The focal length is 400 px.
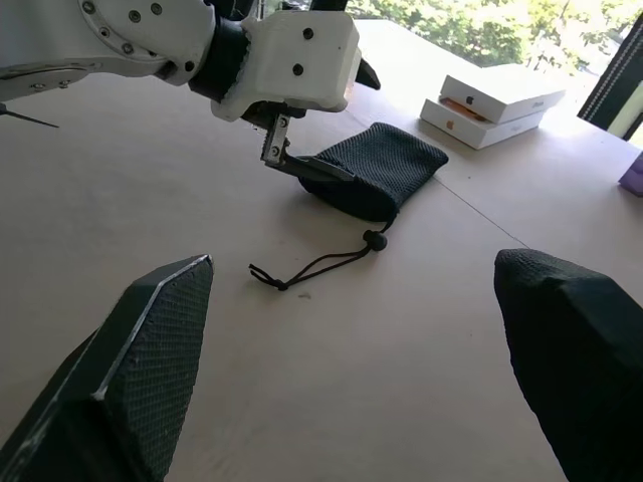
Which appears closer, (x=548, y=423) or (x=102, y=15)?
(x=548, y=423)

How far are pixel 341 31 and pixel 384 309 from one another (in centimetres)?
17.4

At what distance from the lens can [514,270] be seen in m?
0.088

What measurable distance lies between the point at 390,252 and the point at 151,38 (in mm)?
217

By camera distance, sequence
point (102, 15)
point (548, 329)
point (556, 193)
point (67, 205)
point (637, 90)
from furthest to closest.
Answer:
point (637, 90)
point (556, 193)
point (67, 205)
point (102, 15)
point (548, 329)

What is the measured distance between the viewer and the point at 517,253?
92 millimetres

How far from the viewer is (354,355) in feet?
0.782

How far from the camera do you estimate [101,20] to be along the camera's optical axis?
20.0 centimetres

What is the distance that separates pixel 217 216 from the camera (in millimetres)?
315

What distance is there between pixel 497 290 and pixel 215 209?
258mm

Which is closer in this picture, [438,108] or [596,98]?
[438,108]

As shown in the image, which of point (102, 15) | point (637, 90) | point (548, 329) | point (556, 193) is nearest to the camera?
point (548, 329)

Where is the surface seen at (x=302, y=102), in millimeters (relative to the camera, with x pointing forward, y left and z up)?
(234, 8, 82)

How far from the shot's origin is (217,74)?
0.241m

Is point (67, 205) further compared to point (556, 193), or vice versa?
point (556, 193)

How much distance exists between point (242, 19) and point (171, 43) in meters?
0.052

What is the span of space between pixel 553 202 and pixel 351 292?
285mm

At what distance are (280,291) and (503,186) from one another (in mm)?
299

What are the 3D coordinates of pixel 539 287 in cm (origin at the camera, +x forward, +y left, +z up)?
(7.5, -4.3, -0.9)

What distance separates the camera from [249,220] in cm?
31.8

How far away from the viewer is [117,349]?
0.060m

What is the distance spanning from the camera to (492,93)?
48.9 centimetres

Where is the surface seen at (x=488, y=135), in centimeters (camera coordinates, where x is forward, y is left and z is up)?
(48.6, -21.3, 13.1)
